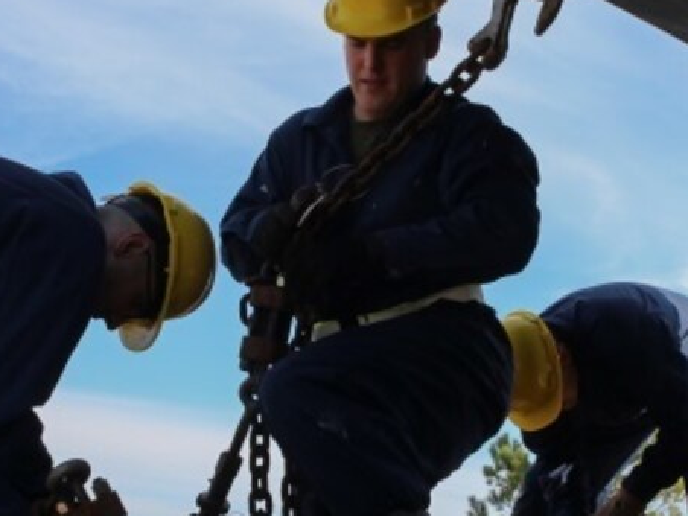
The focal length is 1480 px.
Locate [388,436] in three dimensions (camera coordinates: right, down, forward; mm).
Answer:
(89, 355, 2939)

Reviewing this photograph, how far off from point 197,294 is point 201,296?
31 mm

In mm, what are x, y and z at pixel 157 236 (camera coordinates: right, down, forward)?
(-474, -53, 3811)

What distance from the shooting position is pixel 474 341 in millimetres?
3225

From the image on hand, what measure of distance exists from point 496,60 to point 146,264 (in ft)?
4.14

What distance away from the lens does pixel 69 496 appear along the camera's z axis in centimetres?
298

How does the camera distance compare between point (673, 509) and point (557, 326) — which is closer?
point (557, 326)

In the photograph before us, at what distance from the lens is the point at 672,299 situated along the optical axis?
4.76m

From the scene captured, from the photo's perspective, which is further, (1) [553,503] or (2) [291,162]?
(1) [553,503]

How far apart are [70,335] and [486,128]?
3.32 ft

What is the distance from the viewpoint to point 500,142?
318cm

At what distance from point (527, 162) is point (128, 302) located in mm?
1150

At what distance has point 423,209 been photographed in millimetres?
3278

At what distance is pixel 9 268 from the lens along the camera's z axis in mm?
3260

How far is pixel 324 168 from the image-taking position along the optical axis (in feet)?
11.3

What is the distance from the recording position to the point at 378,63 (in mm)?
3458

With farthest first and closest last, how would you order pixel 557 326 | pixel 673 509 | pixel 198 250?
pixel 673 509, pixel 557 326, pixel 198 250

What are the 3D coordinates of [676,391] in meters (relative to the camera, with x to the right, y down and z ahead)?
(1.03, 0.42, 4.56)

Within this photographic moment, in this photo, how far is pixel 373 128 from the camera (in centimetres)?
349

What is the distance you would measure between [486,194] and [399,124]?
343 millimetres

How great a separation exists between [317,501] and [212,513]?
1.09ft

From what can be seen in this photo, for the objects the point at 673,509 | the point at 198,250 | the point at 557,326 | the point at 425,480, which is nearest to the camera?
the point at 425,480
